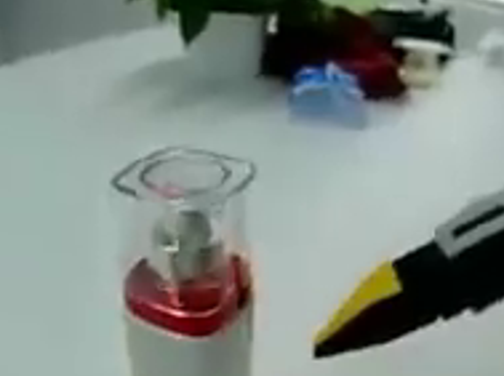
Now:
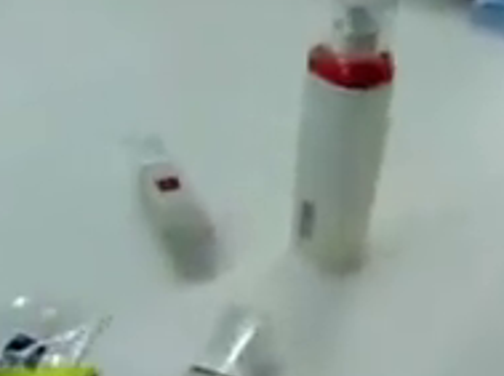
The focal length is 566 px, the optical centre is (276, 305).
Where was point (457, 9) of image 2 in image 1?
[274, 102]
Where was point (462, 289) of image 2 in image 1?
out of view
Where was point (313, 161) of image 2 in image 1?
out of view
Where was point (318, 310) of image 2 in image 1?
out of view
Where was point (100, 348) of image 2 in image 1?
out of view
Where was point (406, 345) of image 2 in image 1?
out of view
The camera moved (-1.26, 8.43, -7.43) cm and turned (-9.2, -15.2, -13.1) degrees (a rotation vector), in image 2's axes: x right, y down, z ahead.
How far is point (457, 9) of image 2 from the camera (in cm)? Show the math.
In image 1: (274, 102)
Lens distortion: too large to triangulate
Estimated depth ~ 82.1 cm
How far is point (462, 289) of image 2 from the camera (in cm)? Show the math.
In image 1: out of view, so can't triangulate
Estimated depth ~ 33.8 cm
